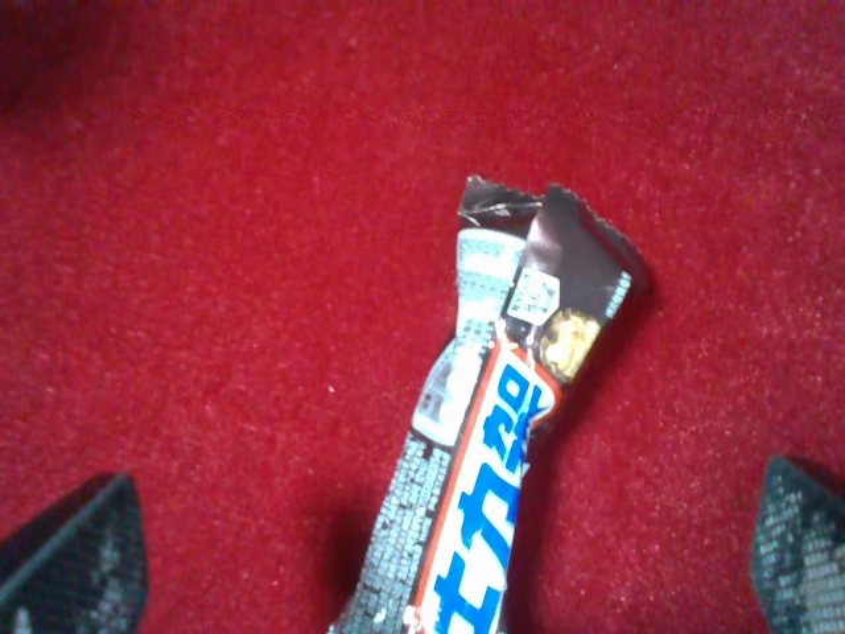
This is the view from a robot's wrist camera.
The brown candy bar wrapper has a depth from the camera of 6 inches.
